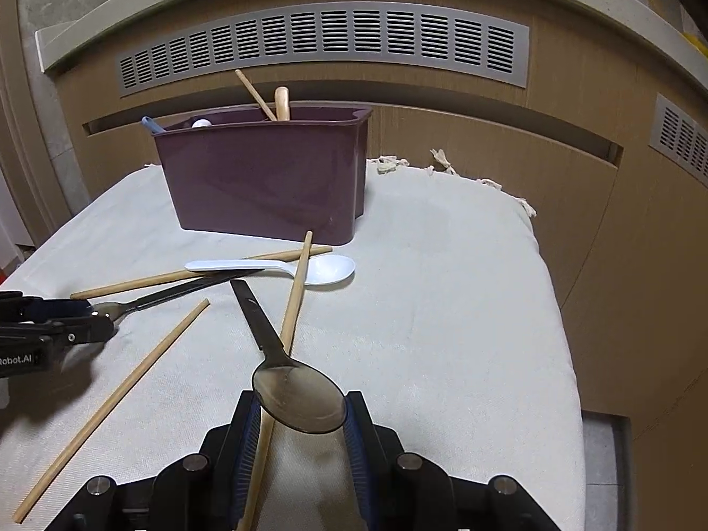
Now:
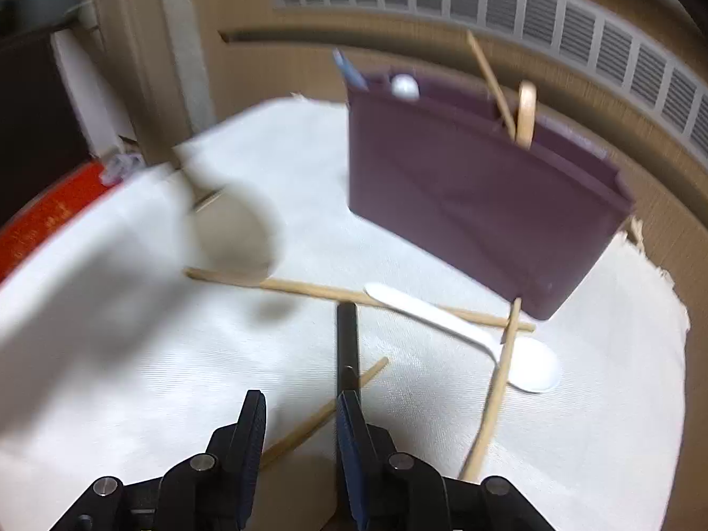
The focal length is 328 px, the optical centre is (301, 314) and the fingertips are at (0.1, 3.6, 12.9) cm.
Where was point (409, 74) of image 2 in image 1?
[205, 113]
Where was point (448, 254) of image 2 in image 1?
[253, 229]
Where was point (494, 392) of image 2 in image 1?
[292, 295]
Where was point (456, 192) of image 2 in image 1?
[238, 177]
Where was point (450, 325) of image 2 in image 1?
[253, 267]
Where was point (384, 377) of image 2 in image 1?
[206, 314]
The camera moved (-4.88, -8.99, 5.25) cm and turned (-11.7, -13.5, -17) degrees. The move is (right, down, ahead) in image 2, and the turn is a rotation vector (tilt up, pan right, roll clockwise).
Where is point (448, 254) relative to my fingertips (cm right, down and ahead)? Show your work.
Match in image 1: (253, 229)
Lens distortion: small
With the camera's turn undone = (253, 229) rotated by (11.7, 13.5, 17) degrees = (369, 153)
Parallax in y = 153 − 254 = -101 px
Pixels from centre = 153 − 314 = -161 px
Depth = (focal length × move down − pixels from centre × move ahead) ÷ parallax = (328 × (-8.99) − (-161) × 5.25) ÷ (-101) = (-2948.72 − (-845.25)) ÷ (-101) = -2103.47 ÷ (-101) = 20.8 cm
Right of the camera ≈ 10.2 cm
Down from the camera ≈ -4.1 cm
From the fingertips = (right, down, depth) − fingertips = (10.2, -4.1, 20.8) − (0.1, 3.6, 12.9) = (10.1, -7.7, 7.9) cm
Would closing now pinch that exact spot? no
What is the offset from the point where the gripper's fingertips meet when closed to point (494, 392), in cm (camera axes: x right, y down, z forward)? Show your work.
Match in image 1: (292, 295)
Lens distortion: too large to triangulate
Estimated depth ≈ 15.4 cm
Right of the camera ≈ 10.7 cm
Down from the camera ≈ 4.3 cm
From the fingertips = (right, down, depth) − fingertips = (10.7, 4.3, 15.4) − (0.1, 3.6, 12.9) = (10.6, 0.7, 2.5) cm
Would closing now pinch that exact spot? no
